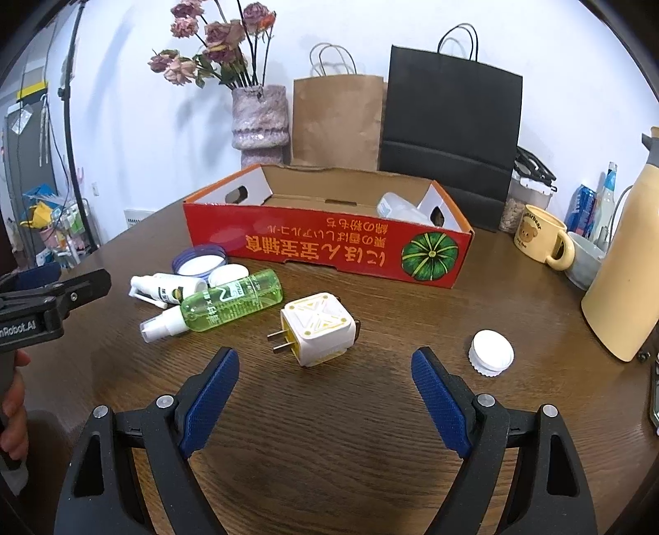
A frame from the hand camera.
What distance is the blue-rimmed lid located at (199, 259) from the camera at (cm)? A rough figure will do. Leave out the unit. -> 28
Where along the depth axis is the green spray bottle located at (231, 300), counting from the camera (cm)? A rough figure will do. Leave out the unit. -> 19
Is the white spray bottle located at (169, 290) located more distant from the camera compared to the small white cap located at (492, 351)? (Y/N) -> Y
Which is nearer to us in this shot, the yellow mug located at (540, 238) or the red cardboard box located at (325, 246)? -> red cardboard box
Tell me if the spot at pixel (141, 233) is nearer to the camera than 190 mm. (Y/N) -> N
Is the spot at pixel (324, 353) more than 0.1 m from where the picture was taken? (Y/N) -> Y
